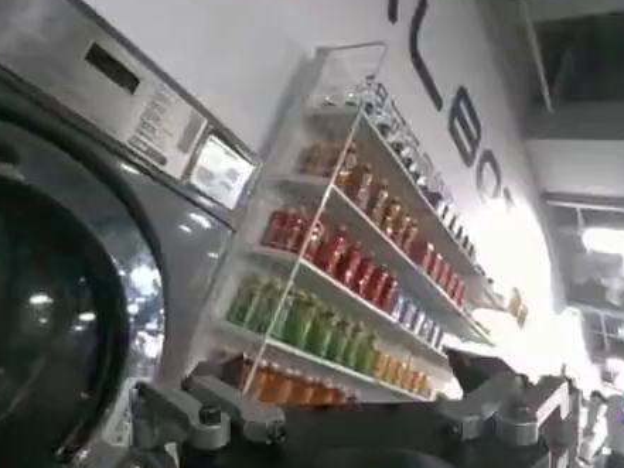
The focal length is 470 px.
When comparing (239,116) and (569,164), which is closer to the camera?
(239,116)

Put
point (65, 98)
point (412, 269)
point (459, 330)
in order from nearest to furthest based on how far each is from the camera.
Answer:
point (65, 98) → point (412, 269) → point (459, 330)

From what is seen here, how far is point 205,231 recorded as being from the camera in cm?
76.5

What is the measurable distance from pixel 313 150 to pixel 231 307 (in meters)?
0.764

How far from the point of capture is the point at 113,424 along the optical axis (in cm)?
66.4

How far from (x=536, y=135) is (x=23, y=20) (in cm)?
474.7

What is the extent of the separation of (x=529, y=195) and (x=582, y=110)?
1.054 metres

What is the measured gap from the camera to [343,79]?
2.156 m

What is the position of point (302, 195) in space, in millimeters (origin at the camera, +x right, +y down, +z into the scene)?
(-38, -154, 1926)

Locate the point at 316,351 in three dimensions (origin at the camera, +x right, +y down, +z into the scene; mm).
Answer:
(21, 523, 2076)

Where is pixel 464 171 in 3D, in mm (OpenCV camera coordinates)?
(1194, -483, 3630)

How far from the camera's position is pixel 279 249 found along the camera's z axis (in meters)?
1.877

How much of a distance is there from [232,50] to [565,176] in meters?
4.298

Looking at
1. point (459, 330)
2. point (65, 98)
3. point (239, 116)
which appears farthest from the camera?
point (459, 330)

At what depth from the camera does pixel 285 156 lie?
6.593ft

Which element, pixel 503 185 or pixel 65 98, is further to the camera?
pixel 503 185

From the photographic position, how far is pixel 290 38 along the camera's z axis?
2.005 metres

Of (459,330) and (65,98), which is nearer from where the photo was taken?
(65,98)

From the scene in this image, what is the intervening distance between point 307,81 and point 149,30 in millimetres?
721

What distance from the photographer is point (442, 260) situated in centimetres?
297.6

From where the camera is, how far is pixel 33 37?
0.521 meters

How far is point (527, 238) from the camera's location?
5289 millimetres

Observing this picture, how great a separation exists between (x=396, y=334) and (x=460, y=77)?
1861mm
